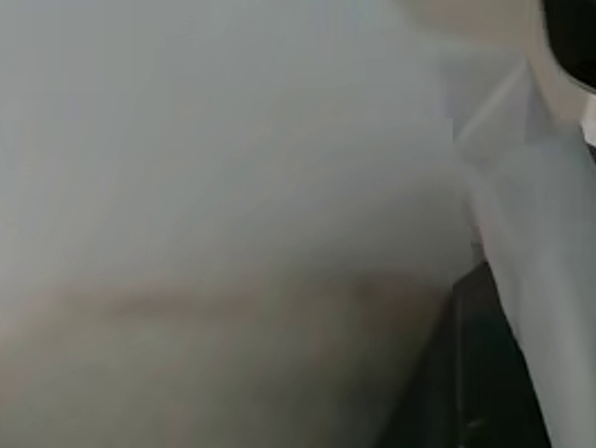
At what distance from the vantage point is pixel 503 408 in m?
0.063

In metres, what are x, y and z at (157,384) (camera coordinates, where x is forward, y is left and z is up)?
(0.076, 0.011, -0.013)

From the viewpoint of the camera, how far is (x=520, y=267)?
75 millimetres

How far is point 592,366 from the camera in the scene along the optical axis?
6.5 cm

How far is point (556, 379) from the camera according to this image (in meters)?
0.064

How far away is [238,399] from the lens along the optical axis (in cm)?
7.7

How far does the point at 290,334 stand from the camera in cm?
7.8

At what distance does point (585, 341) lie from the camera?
0.218ft

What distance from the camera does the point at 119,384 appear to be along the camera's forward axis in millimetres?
76

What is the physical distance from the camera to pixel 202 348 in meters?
0.077

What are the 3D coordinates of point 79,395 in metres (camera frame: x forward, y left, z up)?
(0.075, 0.017, -0.014)
